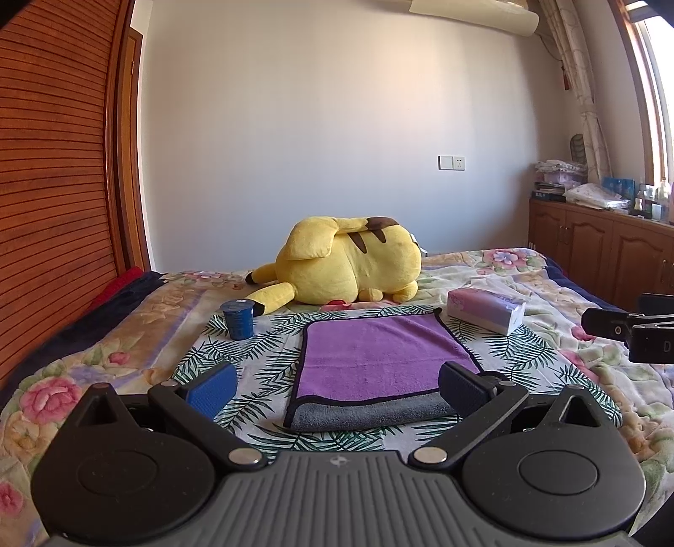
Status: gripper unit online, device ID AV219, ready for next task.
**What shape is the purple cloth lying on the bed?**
Roughly rectangular

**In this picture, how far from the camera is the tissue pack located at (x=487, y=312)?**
About 57.9 cm.

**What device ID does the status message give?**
AV219

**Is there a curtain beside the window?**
Yes, there is a curtain hanging beside the window.

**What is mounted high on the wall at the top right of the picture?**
A white air conditioner

